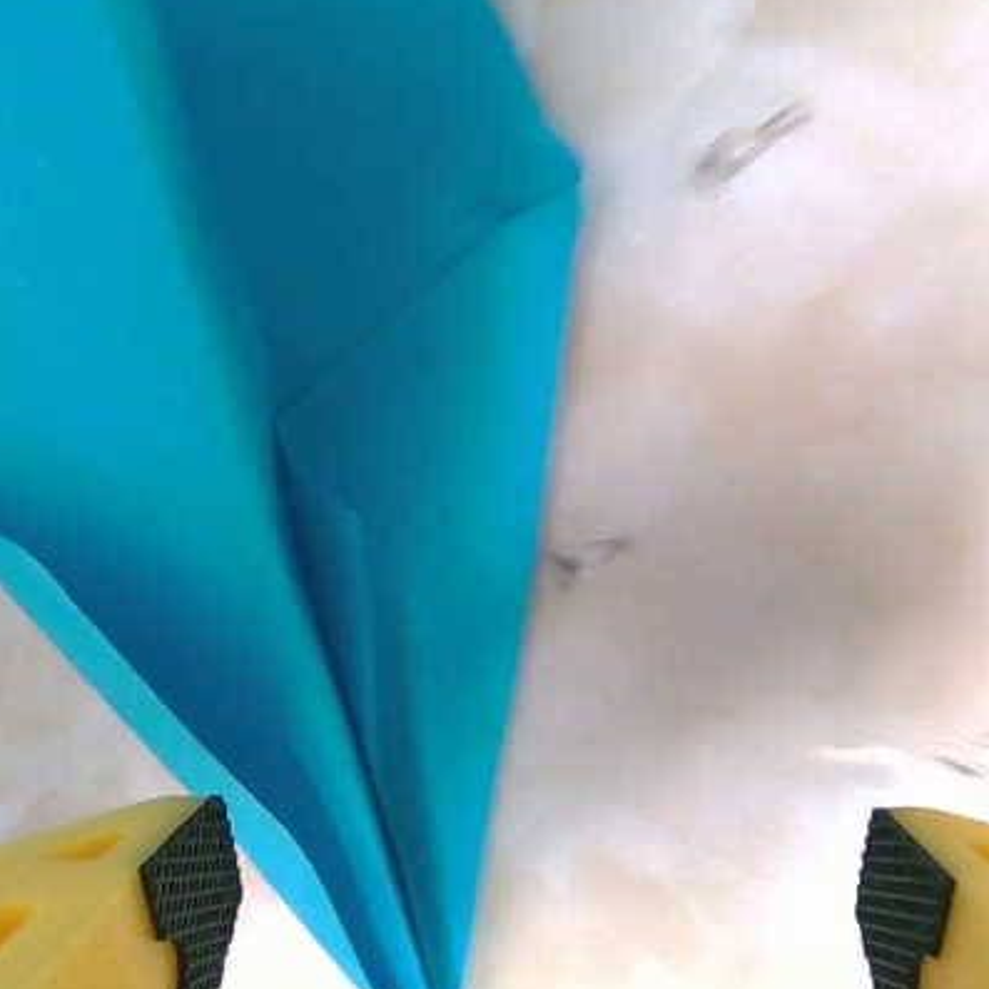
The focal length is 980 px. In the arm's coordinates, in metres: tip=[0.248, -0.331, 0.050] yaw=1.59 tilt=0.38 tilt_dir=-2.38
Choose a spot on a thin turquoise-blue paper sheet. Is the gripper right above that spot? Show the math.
Thin turquoise-blue paper sheet: at (183, 188)
Going straight down, the gripper lands at: (623, 701)
Error right in the picture ≈ -0.061 m
Error up in the picture ≈ 0.067 m
Picture right, in the arm's axes = (cos(yaw), sin(yaw)) = (cos(1.59), sin(1.59)) = (-0.019, 1.000)
Picture up, in the arm's axes = (-sin(yaw), cos(yaw)) = (-1.000, -0.019)
Move = error right × picture right + error up × picture up = -0.061 × (-0.019, 1.000) + 0.067 × (-1.000, -0.019) = (-0.066, -0.062) m
Target = tip + move = (0.248, -0.331) + (-0.066, -0.062) = (0.182, -0.393) m
Length of the move = √((-0.066)² + (-0.062)²) = 0.091 m
Lined up (within 0.02 m)? 0.091 ≥ 0.02, so no
